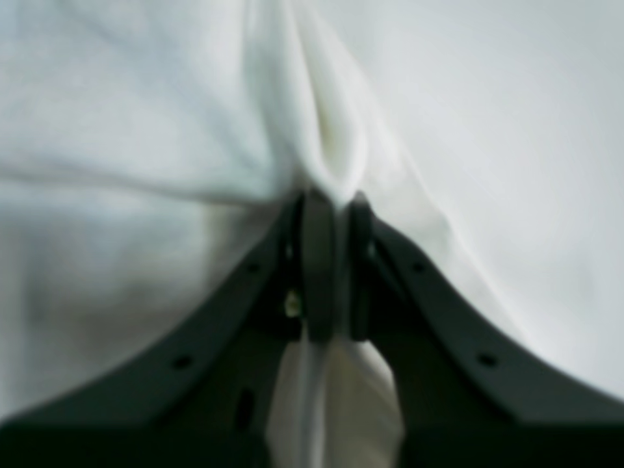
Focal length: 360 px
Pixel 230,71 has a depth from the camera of 124 mm.
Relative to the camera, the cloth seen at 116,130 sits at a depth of 123 mm.
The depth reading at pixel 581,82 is 138 mm.
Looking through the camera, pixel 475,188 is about 136 mm away.
